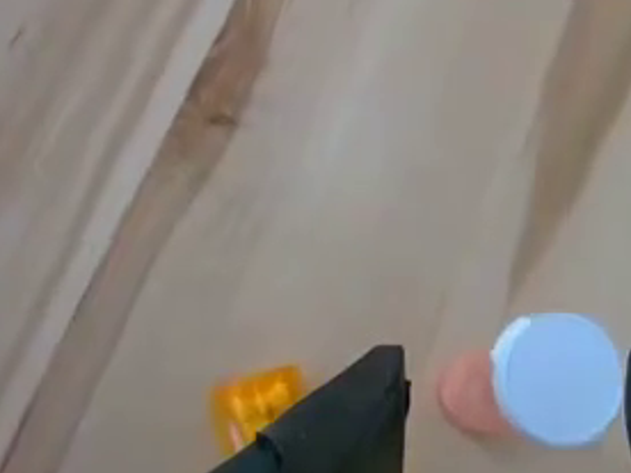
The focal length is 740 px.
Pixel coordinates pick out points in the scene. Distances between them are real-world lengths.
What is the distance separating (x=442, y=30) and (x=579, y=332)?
0.414 ft

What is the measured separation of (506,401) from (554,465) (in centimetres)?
8.6

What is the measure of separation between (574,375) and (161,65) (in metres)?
0.144

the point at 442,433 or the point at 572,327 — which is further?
the point at 442,433

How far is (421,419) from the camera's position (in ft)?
0.648

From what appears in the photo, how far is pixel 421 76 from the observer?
0.727ft

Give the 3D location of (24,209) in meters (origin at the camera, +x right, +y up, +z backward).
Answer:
(-0.071, 0.007, -0.203)

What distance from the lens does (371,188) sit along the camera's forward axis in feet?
0.696

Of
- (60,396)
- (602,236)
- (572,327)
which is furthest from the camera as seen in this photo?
(602,236)

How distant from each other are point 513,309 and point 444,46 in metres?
0.083

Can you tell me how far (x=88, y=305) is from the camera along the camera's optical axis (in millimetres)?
199

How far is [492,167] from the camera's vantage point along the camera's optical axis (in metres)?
0.217

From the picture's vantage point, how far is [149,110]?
0.212 metres

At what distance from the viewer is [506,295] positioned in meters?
0.207

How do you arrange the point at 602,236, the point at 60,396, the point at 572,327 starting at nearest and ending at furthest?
1. the point at 572,327
2. the point at 60,396
3. the point at 602,236

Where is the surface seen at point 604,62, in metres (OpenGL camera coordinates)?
(0.093, 0.057, -0.229)

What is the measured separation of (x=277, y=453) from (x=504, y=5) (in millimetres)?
195

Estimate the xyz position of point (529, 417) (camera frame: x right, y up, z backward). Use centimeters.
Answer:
(3.7, -3.2, -12.5)

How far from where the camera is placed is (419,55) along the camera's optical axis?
22.3 centimetres

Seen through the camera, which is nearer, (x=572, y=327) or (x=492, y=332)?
(x=572, y=327)

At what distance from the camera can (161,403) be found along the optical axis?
0.637ft

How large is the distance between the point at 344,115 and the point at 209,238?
0.052 metres
